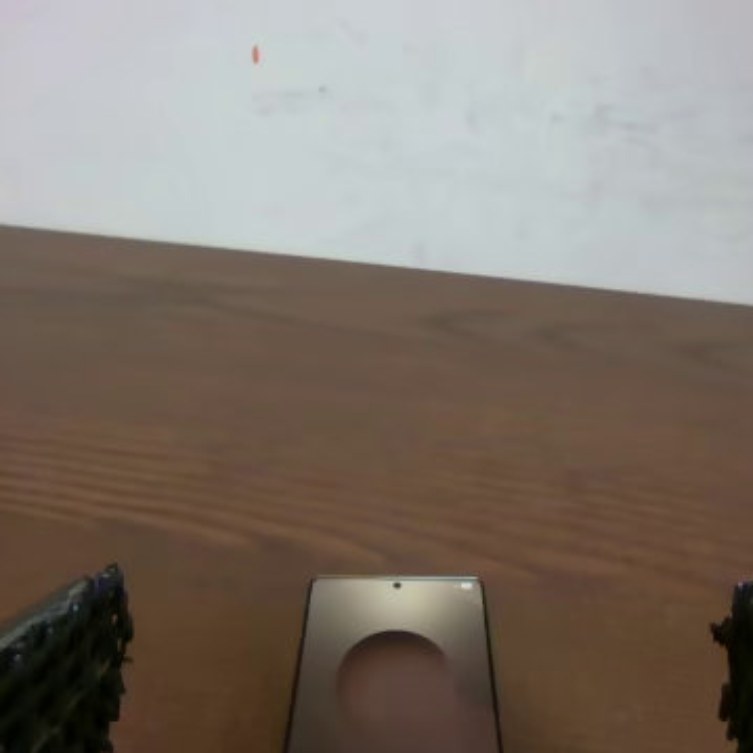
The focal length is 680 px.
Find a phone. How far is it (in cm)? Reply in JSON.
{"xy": [397, 682], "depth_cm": 26.7}
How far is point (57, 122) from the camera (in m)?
0.565
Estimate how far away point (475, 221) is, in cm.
59.1
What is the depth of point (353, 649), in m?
0.278
